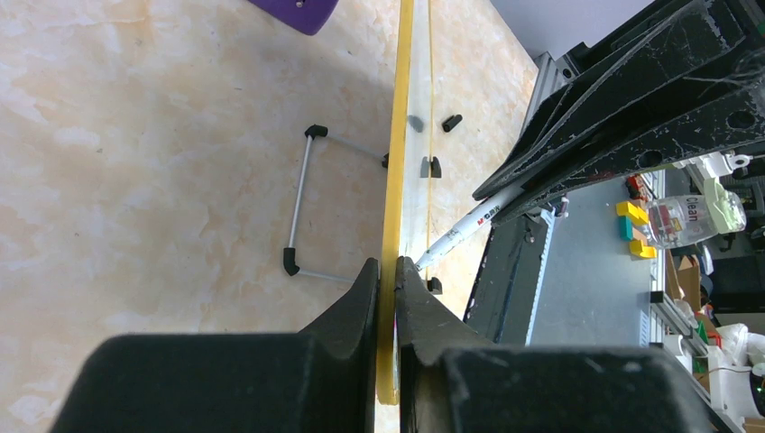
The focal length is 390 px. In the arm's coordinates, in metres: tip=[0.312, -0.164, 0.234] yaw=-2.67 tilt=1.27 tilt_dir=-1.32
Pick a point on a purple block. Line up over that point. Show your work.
Purple block: pixel (304, 17)
Where the gripper would land: (233, 309)
Gap right in the image: about 0.025 m
Gap up in the image: about 0.297 m
Image right, in the arm's axes = (cos(yaw), sin(yaw)) = (cos(-2.67), sin(-2.67)) = (-0.891, -0.454)
Image up, in the arm's axes = (-sin(yaw), cos(yaw)) = (0.454, -0.891)
Move = gap right * image right + gap up * image up = 0.025 * (-0.891, -0.454) + 0.297 * (0.454, -0.891) = (0.113, -0.276) m
Goal = tip + move = (0.312, -0.164) + (0.113, -0.276) = (0.425, -0.440) m
Length of the move = sqrt(0.113^2 + (-0.276)^2) = 0.298 m
Lined up before moving (within 0.02 m)? 0.298 >= 0.02, so no
